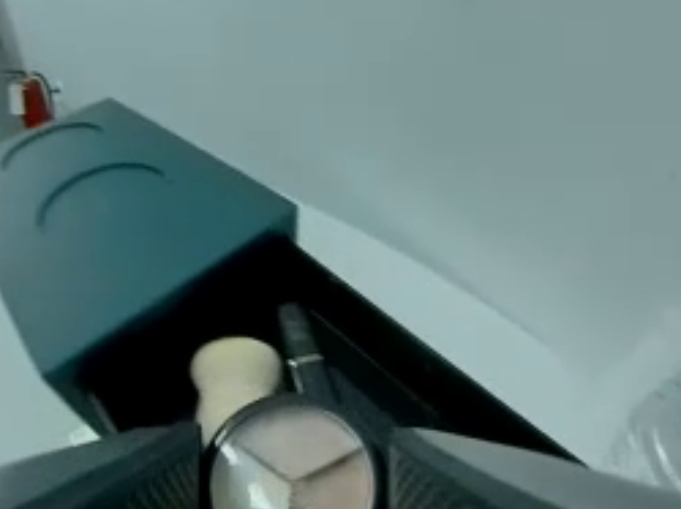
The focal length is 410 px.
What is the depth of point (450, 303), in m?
0.255
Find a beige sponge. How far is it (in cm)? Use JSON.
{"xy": [230, 366], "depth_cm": 17.8}
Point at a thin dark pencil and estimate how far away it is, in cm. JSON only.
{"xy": [306, 341], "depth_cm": 20.8}
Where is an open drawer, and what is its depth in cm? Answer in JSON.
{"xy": [358, 357], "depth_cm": 21.6}
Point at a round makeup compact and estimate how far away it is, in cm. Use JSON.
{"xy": [292, 499], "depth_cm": 9.3}
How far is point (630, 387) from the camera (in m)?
0.180
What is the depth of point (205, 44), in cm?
39.3
